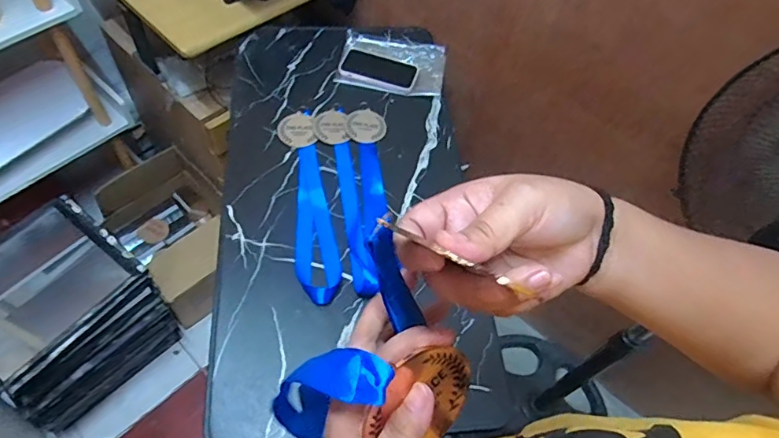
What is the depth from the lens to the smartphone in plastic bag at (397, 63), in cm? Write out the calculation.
Edge pixels: (341, 57), (444, 74)
True span parallel to the image plane: about 20.4 cm
Apparent span = sqrt((444 - 341)^2 + (74 - 57)^2) = 104 px
Focal length: about 510 px
Depth = focal length * true span / apparent span = 510 * 20.4 / 104 = 100.0 cm
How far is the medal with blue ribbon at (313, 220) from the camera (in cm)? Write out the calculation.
Edge pixels: (289, 114), (325, 305)
True span parallel to the image plane: about 31.2 cm
Apparent span = sqrt((325 - 289)^2 + (305 - 114)^2) = 194 px
Depth = focal length * true span / apparent span = 510 * 31.2 / 194 = 82.0 cm
